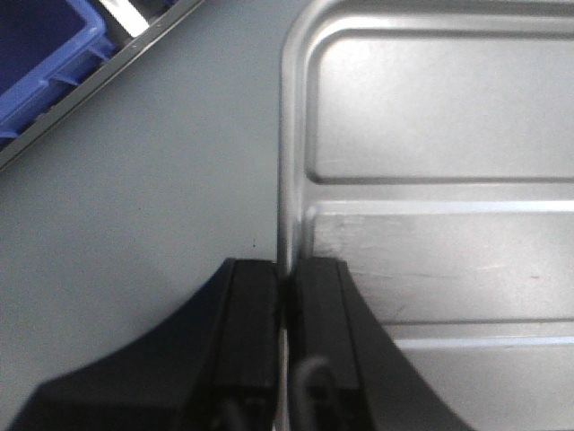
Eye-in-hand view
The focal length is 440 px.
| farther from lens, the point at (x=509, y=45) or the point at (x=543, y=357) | the point at (x=543, y=357) |
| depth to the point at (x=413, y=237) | 11.9 cm |
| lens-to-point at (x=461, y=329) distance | 13.7 cm |
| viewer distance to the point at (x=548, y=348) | 13.9 cm |
